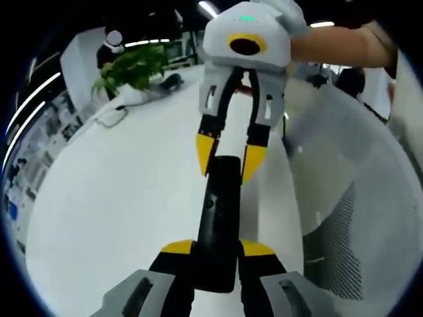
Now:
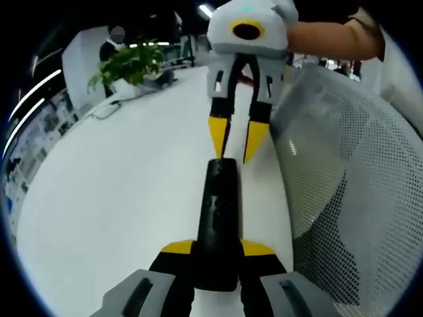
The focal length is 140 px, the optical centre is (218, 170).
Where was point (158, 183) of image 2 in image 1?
[185, 208]
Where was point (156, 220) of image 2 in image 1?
hidden
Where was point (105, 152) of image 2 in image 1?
[120, 170]
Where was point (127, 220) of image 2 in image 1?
[159, 244]
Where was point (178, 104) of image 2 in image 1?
[190, 114]
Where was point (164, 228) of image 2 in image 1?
hidden
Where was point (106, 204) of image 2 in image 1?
[133, 228]
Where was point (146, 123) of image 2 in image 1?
[159, 136]
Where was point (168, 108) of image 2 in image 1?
[180, 119]
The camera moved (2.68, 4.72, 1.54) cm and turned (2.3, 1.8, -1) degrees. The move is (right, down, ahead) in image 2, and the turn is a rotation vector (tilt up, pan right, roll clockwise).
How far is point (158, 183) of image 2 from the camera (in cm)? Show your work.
Same point in image 1: (185, 208)
Lens distortion: too large to triangulate
Depth ~ 18.4 cm
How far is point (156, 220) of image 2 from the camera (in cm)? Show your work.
Same point in image 1: hidden, so can't triangulate
Depth ~ 14.7 cm
